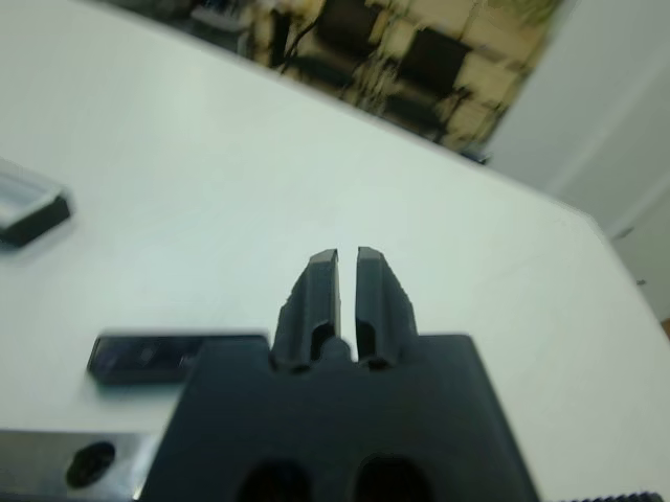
Query: Which is farther from the spot the photo was taken from, pixel (577, 340) or pixel (618, 109)?
Result: pixel (618, 109)
Query: Would you say pixel (157, 73) is behind pixel (221, 174), depth-wise, from the camera's view? Reply YES or NO.
Result: YES
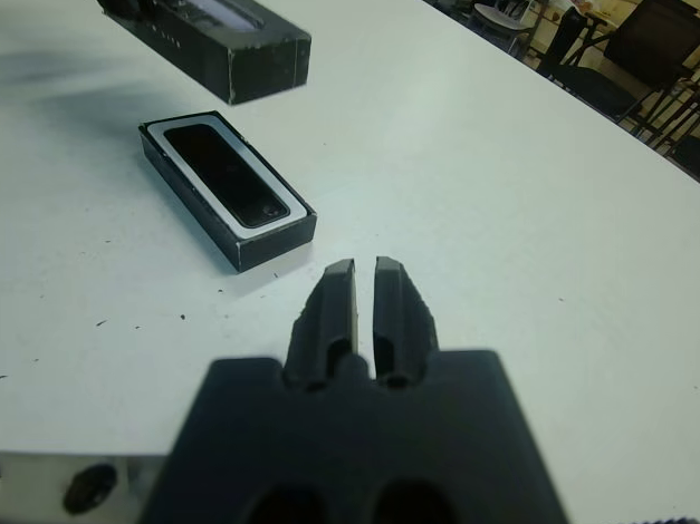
Query: Which is farther from the spot the photo was taken from, pixel (137, 223) or pixel (348, 13)?
Result: pixel (348, 13)
Query: Would you say pixel (694, 240) is behind pixel (536, 352), depth-wise, from the camera's view? Reply YES or NO.
Result: YES
